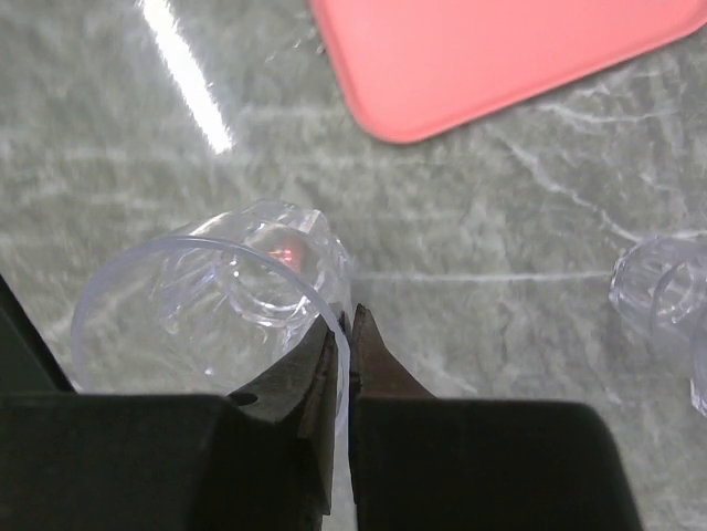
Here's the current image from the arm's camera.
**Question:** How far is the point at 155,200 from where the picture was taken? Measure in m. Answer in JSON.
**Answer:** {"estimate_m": 0.276}

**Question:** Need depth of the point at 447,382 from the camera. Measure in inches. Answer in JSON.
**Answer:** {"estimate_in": 12.1}

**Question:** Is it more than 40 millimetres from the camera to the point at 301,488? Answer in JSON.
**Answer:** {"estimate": true}

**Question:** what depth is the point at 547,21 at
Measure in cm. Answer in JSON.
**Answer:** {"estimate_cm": 24.6}

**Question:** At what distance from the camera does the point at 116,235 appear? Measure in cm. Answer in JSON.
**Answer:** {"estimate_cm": 28.2}

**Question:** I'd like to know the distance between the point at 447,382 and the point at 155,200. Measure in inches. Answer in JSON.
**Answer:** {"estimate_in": 9.1}

